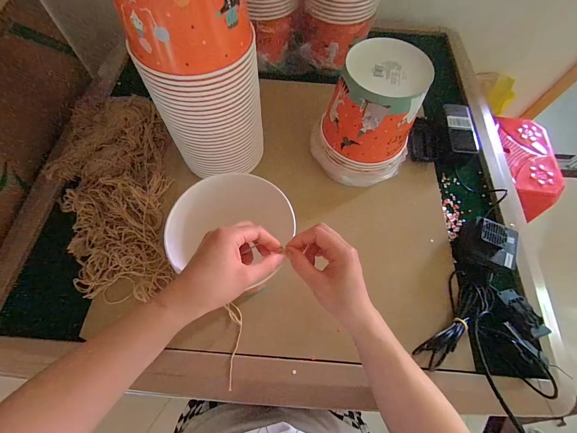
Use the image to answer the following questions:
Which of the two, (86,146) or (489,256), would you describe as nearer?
(489,256)

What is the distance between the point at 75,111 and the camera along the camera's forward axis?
0.523 meters

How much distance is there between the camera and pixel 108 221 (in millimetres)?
453

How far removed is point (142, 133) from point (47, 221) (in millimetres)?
233

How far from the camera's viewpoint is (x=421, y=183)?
20.93 inches

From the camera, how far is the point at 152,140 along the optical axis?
1.747 ft

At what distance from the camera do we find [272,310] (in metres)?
0.423

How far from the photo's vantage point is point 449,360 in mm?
416

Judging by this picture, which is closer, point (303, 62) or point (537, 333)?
point (537, 333)

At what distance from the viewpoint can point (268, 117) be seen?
1.896 ft

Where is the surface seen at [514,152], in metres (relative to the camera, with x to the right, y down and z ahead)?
(0.682, -0.191, 0.799)

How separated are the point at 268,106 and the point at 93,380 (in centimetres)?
52.3

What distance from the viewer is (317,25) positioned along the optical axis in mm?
571

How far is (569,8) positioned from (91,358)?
156.1 centimetres

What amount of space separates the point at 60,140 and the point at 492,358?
0.846m

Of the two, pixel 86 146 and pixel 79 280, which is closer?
pixel 79 280

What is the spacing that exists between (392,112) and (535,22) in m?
1.119

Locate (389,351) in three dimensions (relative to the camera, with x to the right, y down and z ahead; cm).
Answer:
(10.8, 14.4, 28.4)

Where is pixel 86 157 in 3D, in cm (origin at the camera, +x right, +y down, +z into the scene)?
(-38.6, -11.2, 51.0)

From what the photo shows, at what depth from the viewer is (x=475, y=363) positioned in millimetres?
400

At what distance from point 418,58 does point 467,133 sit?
0.760 ft

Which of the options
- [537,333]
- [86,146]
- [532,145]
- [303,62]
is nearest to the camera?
[537,333]

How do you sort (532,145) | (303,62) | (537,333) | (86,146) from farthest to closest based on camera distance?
(532,145), (303,62), (86,146), (537,333)
